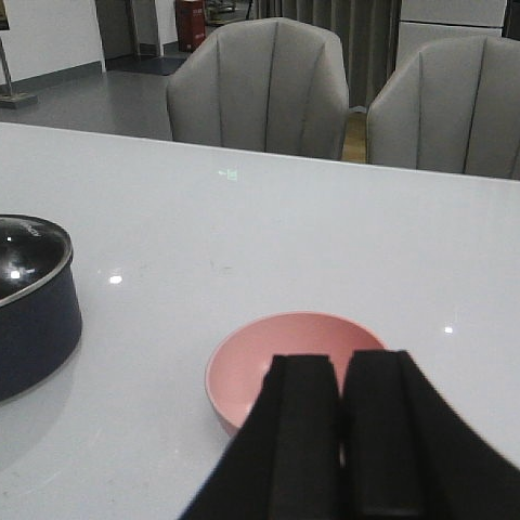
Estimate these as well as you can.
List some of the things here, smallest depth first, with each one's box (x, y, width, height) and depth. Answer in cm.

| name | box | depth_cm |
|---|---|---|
| pink bowl | [206, 312, 180, 122] | 41.6 |
| gray chair | [167, 18, 182, 141] | 134.8 |

